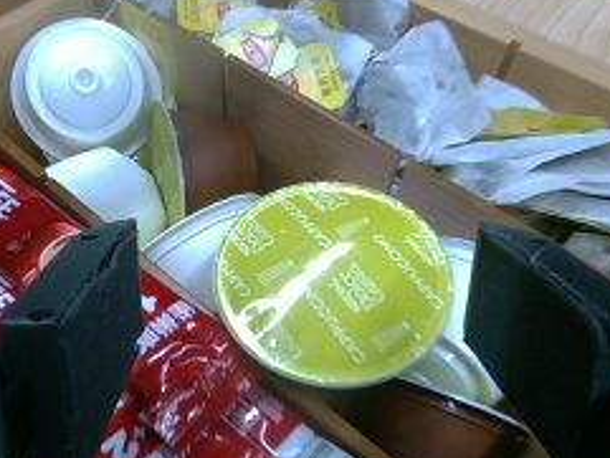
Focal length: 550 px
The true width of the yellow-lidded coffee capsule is 2.0 in.
